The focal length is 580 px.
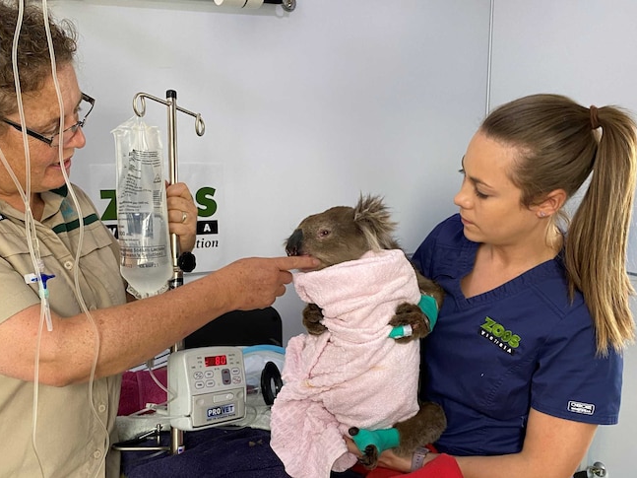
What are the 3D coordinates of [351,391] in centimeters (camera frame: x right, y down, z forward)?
(8, 36, 138)

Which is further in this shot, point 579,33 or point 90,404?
point 579,33

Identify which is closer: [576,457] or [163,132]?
[576,457]

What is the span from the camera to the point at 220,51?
6.78 ft

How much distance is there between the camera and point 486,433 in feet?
4.86

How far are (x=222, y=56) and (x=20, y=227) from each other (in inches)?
43.2

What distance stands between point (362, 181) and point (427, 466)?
1.29 meters

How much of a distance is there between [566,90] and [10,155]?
1.87m

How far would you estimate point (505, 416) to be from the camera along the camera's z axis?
1.45 m

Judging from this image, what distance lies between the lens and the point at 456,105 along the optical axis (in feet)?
8.33

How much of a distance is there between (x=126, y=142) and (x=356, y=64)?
3.90ft

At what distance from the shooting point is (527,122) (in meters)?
1.36

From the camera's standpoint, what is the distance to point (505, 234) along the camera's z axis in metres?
1.43

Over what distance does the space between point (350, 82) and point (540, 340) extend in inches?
52.2

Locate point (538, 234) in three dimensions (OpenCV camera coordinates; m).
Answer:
(0.55, -0.01, 1.47)

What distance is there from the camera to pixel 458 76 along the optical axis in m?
2.51

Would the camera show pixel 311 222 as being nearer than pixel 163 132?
Yes

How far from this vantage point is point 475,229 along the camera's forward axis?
1462mm

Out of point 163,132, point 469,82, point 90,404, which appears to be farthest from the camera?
point 469,82

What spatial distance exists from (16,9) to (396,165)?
1594 mm

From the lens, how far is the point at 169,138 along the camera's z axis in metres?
1.45

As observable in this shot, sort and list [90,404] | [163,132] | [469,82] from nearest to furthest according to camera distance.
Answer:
[90,404] → [163,132] → [469,82]

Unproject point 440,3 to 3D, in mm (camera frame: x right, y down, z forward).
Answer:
(505, -974, 2424)
